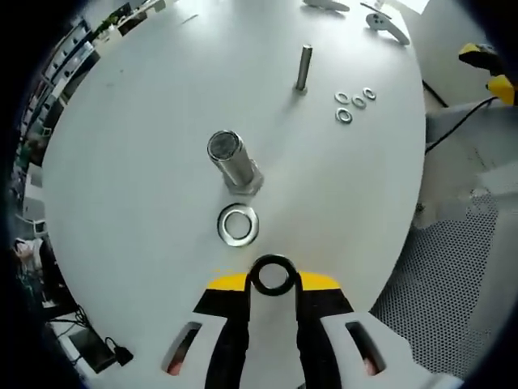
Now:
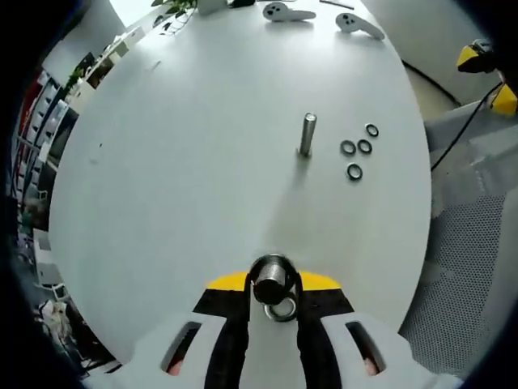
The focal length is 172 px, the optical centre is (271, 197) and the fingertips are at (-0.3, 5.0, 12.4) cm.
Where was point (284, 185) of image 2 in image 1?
[274, 108]
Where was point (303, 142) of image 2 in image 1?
[300, 72]
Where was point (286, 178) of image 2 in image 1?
[277, 104]
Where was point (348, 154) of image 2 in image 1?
[341, 103]
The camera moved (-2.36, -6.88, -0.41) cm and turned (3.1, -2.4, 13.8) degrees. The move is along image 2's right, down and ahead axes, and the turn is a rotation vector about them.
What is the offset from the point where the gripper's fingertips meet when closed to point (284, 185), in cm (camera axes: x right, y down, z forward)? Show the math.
In image 1: (274, 108)
Lens distortion: too large to triangulate
Depth by eye ≈ 16.8 cm
Right of the camera = (x − centre x) × depth ÷ focal length = (284 − 271) × 16.8 ÷ 172 = 1.3 cm
Down from the camera = (y − centre y) × depth ÷ focal length = (185 − 197) × 16.8 ÷ 172 = -1.2 cm
Offset = (right, down, depth) − fingertips = (1.3, -1.2, 16.8) − (-0.3, 5.0, 12.4) = (1.6, -6.2, 4.4) cm
Between the fingers? no
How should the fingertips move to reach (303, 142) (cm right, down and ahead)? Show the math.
In image 1: (300, 72)
Lens distortion: too large to triangulate
Depth by eye ≈ 14.7 cm
Right of the camera ≈ 3.0 cm
Down from the camera ≈ -5.0 cm
Offset = (right, down, depth) − fingertips = (3.0, -5.0, 14.7) − (-0.3, 5.0, 12.4) = (3.3, -10.0, 2.3) cm
Between the fingers? no
